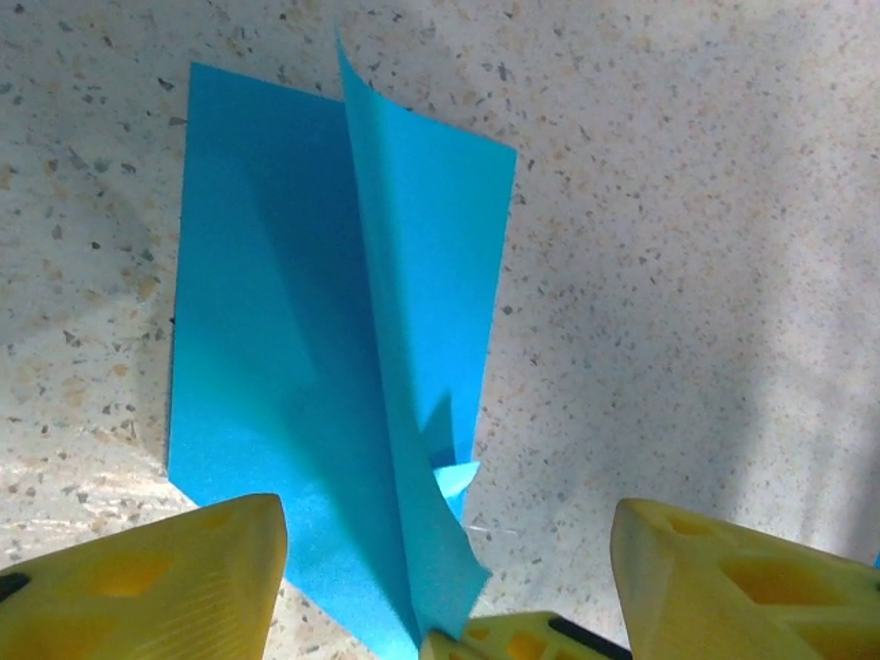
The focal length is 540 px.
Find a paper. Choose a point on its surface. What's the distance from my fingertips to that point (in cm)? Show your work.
Where the fingertips would meet: at (447, 525), depth ≈ 9.3 cm
Paper: at (344, 223), depth ≈ 14.3 cm
Forward = object depth − fingertip depth = 14.3 − 9.3 = 5.0 cm
Right of the fingertips ≈ -2.7 cm
Down from the fingertips ≈ -6.3 cm
Straight-line distance = √(forward² + right² + down²) = √(5.0² + (-2.7)² + (-6.3)²) = 8.5 cm
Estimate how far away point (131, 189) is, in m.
0.115
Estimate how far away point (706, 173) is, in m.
0.226
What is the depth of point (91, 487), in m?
0.124
